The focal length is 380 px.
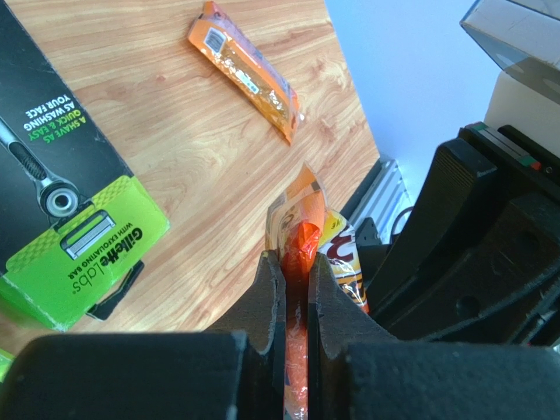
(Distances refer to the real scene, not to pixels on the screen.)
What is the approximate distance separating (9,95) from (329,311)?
0.711 feet

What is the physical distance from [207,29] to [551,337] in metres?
0.387

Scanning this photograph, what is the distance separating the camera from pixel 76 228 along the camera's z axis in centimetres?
22.9

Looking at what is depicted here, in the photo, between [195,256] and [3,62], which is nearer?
[3,62]

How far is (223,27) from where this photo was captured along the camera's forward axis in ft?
1.313

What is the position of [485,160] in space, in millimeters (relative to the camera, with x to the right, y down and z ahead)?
(75, -18, 134)

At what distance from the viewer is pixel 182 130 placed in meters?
0.368

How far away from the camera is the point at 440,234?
5.62 inches

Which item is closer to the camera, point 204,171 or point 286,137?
point 204,171

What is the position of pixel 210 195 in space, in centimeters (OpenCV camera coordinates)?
(-6.9, -1.5, 38.2)

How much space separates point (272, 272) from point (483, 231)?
8.8 cm

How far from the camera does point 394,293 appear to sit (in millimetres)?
158

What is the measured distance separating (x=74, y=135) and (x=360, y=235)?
0.456 metres

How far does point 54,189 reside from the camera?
221mm

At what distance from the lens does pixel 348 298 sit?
0.096 meters

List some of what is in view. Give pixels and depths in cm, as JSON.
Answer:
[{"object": "small orange razor packet", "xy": [301, 229], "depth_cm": 12.4}]

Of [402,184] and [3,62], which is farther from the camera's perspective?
[402,184]

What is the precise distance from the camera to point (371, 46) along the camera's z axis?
0.677 metres
